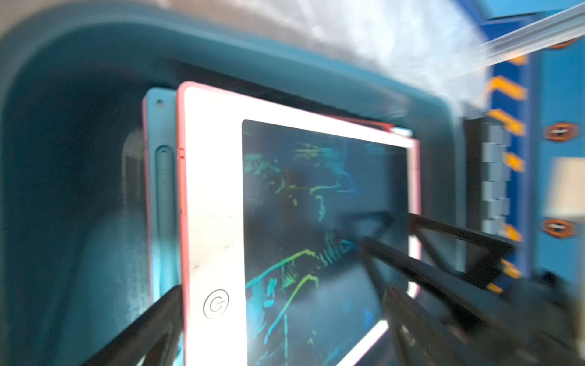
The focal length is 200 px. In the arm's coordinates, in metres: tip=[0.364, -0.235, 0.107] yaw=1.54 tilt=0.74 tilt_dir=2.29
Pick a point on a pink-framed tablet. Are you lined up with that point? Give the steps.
Pink-framed tablet: at (283, 170)
Where the gripper would land if lowered vertically: (263, 276)
Gap right in the image ≈ 0.016 m
Gap up in the image ≈ 0.056 m
Image right, in the arm's axes = (cos(yaw), sin(yaw)) = (cos(1.54), sin(1.54)) = (0.031, 1.000)
Image up, in the arm's axes = (-sin(yaw), cos(yaw)) = (-1.000, 0.031)
Move = gap right * image right + gap up * image up = 0.016 * (0.031, 1.000) + 0.056 * (-1.000, 0.031) = (-0.056, 0.018) m
Target = tip + move = (0.364, -0.235) + (-0.056, 0.018) = (0.308, -0.217) m
Distance to move = sqrt((-0.056)^2 + 0.018^2) = 0.059 m
Lined up (within 0.02 m)? 0.059 >= 0.02, so no
